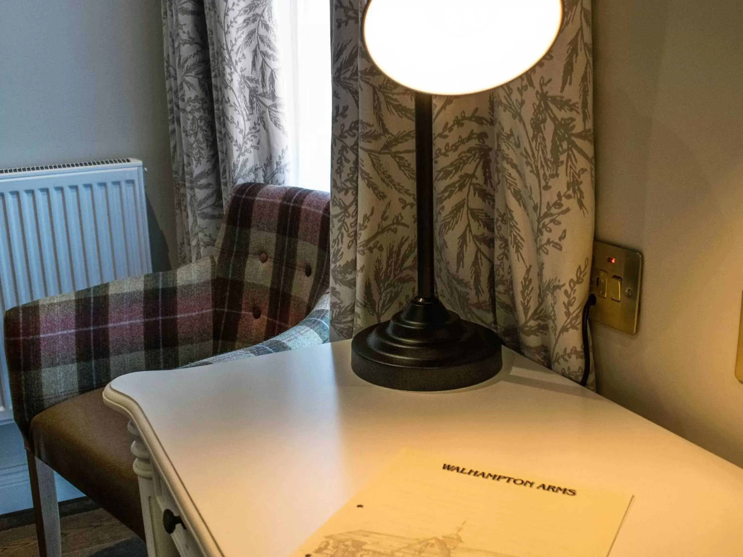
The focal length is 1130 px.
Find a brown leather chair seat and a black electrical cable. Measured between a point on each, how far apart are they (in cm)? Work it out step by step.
Brown leather chair seat: pixel (91, 454), depth ≈ 155.6 cm
Black electrical cable: pixel (586, 339), depth ≈ 114.9 cm
Gap in the image plane ≈ 63.3 cm
Depth gap = 155.6 - 114.9 = 40.7 cm
Distance = √(gap in the image plane² + depth gap²) = √(63.3² + 40.7²) = 75.3 cm
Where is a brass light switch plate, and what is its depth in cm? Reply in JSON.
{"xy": [617, 286], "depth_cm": 111.6}
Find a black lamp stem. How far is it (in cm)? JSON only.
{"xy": [424, 318], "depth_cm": 116.9}
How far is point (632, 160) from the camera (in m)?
1.079
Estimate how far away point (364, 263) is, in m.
1.336
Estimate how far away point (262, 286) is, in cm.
182.7
